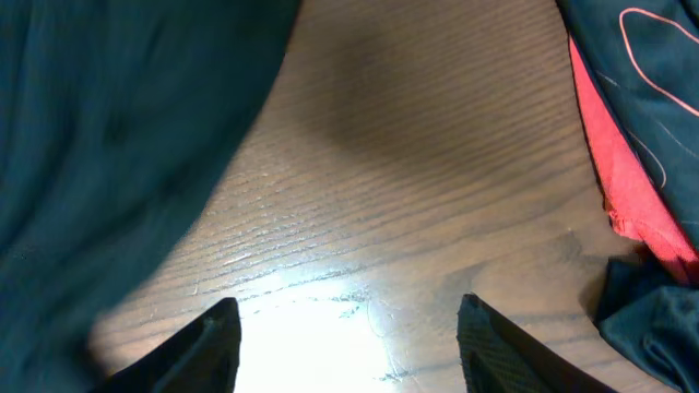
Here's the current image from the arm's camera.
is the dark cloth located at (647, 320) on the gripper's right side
yes

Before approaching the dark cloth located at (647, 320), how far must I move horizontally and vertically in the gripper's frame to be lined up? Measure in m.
0.166 m right, then 0.073 m down

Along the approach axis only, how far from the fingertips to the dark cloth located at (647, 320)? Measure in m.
0.078 m

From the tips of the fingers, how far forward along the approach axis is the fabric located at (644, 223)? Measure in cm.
9.9 cm

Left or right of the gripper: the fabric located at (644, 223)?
right

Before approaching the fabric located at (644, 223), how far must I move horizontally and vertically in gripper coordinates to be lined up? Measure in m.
0.164 m right, then 0.024 m down

